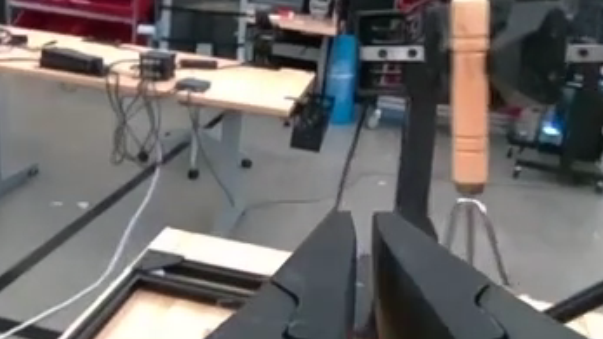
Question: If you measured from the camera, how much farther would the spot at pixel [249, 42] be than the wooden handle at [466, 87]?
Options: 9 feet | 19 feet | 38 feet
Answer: 9 feet

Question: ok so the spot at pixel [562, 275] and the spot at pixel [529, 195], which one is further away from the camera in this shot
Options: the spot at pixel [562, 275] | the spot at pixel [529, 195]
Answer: the spot at pixel [529, 195]

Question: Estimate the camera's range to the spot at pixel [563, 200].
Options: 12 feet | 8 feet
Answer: 12 feet

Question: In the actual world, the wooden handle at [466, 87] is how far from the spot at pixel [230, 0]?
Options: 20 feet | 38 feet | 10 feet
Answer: 10 feet

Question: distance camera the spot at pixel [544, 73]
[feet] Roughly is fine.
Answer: 1 foot

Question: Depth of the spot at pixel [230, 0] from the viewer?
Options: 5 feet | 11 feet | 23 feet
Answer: 11 feet

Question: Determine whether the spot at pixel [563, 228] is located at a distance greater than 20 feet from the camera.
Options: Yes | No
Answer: No

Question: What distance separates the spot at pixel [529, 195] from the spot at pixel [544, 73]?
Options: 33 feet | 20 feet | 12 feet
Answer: 12 feet

